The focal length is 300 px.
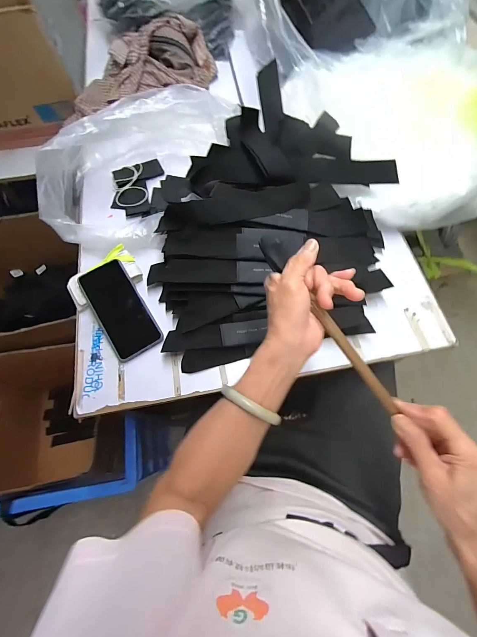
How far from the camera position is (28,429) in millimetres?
998

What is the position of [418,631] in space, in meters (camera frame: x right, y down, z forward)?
(0.116, 0.202, 0.208)

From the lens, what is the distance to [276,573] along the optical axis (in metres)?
0.217

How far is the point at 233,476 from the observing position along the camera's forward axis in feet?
1.032

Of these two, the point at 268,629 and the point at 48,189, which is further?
the point at 48,189

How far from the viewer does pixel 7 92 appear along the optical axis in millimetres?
658

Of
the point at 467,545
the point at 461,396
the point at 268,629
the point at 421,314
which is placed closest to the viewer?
the point at 268,629

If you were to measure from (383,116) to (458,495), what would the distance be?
21.56 inches

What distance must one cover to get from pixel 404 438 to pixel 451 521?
2.78 inches

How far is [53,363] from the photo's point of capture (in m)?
1.061

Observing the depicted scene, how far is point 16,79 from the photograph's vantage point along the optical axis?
25.54 inches

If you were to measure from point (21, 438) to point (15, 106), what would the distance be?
3.199ft

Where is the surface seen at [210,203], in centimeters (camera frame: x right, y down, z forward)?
(-4.8, -19.3, 48.4)

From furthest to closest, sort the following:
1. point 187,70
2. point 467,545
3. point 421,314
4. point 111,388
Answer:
point 187,70 > point 421,314 > point 111,388 > point 467,545

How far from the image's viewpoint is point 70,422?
105.0cm

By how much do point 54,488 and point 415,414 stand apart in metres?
0.746

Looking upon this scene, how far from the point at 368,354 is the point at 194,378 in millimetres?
281

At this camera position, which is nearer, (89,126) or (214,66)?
(89,126)

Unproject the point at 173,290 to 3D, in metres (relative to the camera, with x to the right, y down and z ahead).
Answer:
(-0.109, -0.049, 0.492)

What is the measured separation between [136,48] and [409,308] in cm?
87.3

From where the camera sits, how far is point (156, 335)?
1.581 ft

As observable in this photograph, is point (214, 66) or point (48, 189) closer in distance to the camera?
point (48, 189)

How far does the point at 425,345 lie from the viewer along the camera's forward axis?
49.4 centimetres
